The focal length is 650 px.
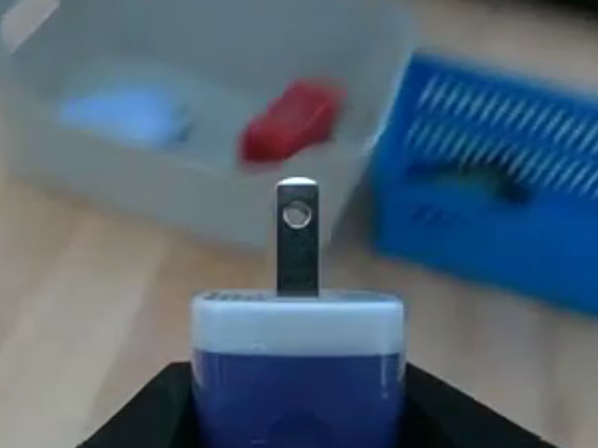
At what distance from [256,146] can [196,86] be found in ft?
0.363

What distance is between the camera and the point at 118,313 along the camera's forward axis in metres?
0.283

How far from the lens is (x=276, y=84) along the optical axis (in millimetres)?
401

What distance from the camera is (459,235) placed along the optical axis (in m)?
0.308

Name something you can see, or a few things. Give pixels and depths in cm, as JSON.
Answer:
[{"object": "blue plug", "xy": [294, 429], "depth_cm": 8.0}]

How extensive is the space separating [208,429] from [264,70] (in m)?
0.337

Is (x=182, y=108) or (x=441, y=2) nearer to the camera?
(x=182, y=108)

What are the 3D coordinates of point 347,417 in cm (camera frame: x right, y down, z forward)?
(0.6, 2.4, 8.1)

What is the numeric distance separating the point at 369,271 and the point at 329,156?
0.279ft

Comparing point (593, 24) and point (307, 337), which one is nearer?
point (307, 337)

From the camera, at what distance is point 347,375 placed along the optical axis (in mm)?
81

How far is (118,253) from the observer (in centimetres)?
30.6

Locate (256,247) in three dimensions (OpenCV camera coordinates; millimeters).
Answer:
(-22, 12, 313)

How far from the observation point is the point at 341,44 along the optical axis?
0.375 meters

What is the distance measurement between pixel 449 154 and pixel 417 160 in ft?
0.061

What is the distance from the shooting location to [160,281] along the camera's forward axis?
300 mm

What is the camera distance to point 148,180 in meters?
0.295

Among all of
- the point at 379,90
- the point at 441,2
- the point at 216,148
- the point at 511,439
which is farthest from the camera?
the point at 441,2
